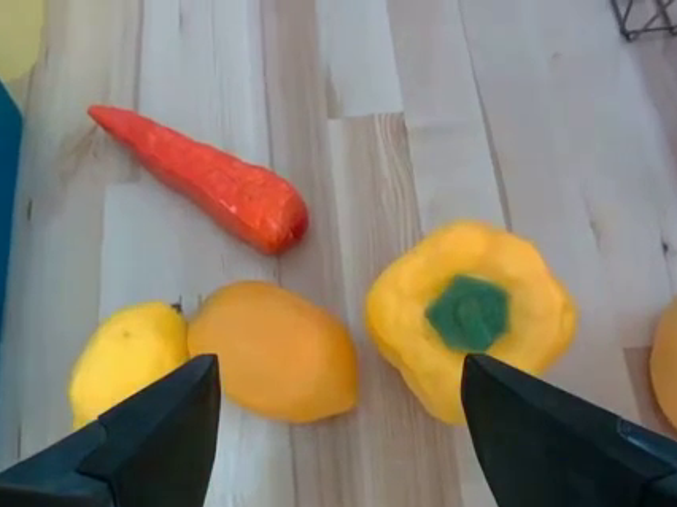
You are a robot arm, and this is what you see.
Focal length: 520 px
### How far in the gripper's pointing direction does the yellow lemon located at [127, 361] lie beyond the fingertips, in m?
Approx. 0.100 metres.

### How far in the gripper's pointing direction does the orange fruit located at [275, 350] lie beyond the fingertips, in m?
Approx. 0.092 metres.

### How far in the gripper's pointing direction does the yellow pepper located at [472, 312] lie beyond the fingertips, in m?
Approx. 0.075 metres.

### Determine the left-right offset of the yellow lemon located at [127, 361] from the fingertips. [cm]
8.2 centimetres left.

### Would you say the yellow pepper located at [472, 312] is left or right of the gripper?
Right.

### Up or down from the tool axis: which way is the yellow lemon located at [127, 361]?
Down.

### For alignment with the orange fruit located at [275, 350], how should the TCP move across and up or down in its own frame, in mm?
18 millimetres left / 38 millimetres down.

